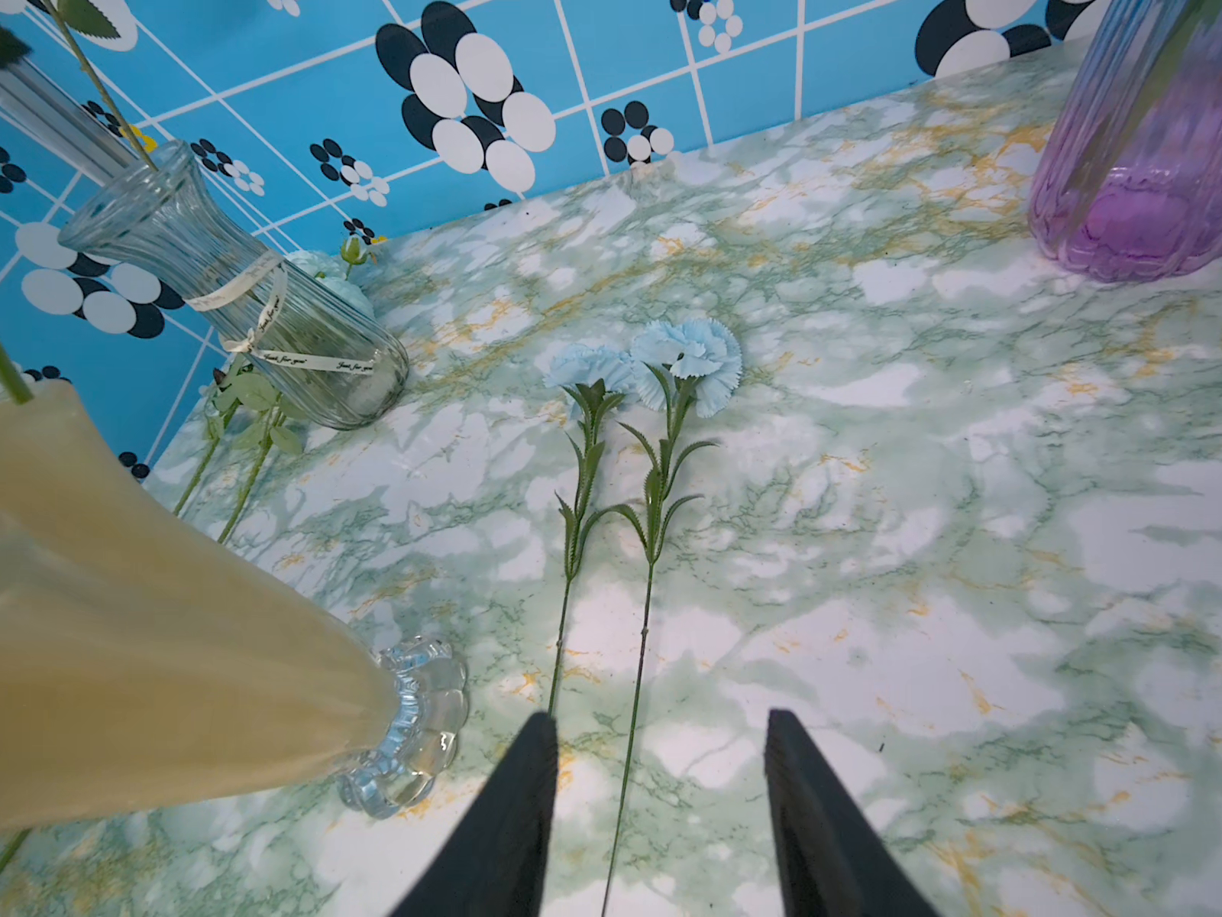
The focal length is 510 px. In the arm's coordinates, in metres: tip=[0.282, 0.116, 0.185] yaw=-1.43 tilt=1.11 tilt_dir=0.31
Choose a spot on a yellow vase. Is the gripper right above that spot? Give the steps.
Yellow vase: at (111, 673)
Where the gripper would land: (775, 802)
Gap right in the picture ≈ -0.180 m
Gap up in the picture ≈ 0.025 m
Picture right, in the arm's axes = (cos(yaw), sin(yaw)) = (cos(-1.43), sin(-1.43)) = (0.140, -0.990)
Picture up, in the arm's axes = (-sin(yaw), cos(yaw)) = (0.990, 0.140)
Move = gap right · picture right + gap up · picture up = -0.180 · (0.140, -0.990) + 0.025 · (0.990, 0.140) = (0.000, 0.182) m
Goal = tip + move = (0.282, 0.116) + (0.000, 0.182) = (0.282, 0.298) m
Length of the move = √(0.000² + 0.182²) = 0.182 m
Lined up (within 0.02 m)? 0.182 ≥ 0.02, so no
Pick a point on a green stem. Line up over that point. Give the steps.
Green stem: at (651, 565)
Where the gripper would land: (775, 802)
Gap right in the picture ≈ -0.054 m
Gap up in the picture ≈ 0.107 m
Picture right, in the arm's axes = (cos(yaw), sin(yaw)) = (cos(-1.43), sin(-1.43)) = (0.140, -0.990)
Picture up, in the arm's axes = (-sin(yaw), cos(yaw)) = (0.990, 0.140)
Move = gap right · picture right + gap up · picture up = -0.054 · (0.140, -0.990) + 0.107 · (0.990, 0.140) = (0.098, 0.068) m
Goal = tip + move = (0.282, 0.116) + (0.098, 0.068) = (0.380, 0.184) m
Length of the move = √(0.098² + 0.068²) = 0.119 m
Already lined up (within 0.02 m)? 0.119 ≥ 0.02, so no
